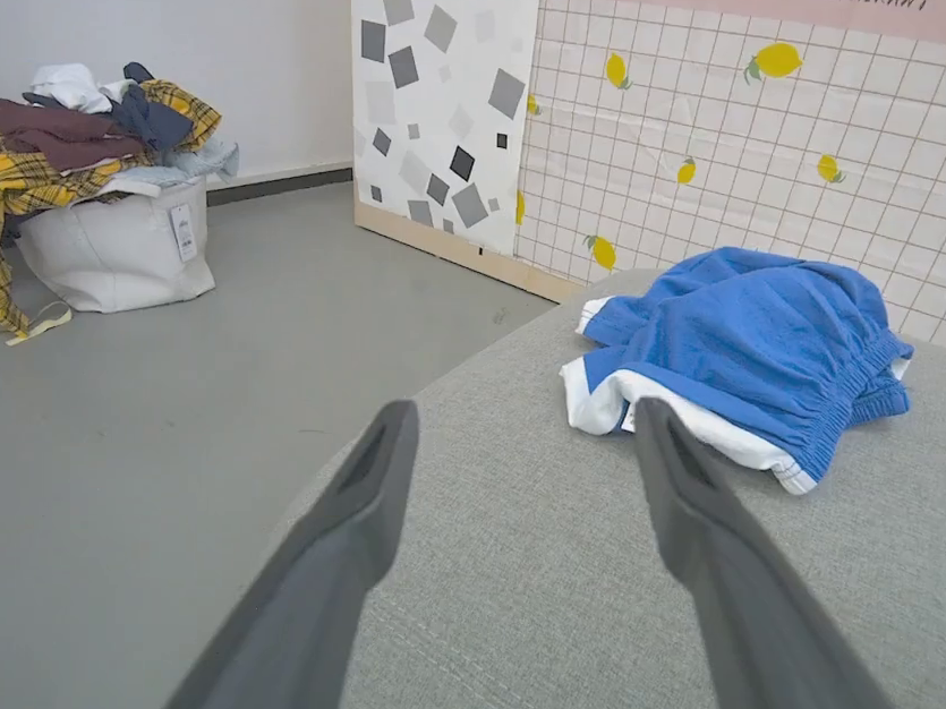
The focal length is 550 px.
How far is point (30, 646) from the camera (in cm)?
58.4
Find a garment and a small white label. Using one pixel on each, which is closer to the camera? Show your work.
Garment: pixel (79, 138), depth ≈ 93.7 cm
Small white label: pixel (180, 212), depth ≈ 108.9 cm
Comparison: 93.7 < 108.9
Closer: garment
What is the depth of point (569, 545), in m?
0.273
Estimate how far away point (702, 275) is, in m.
0.408
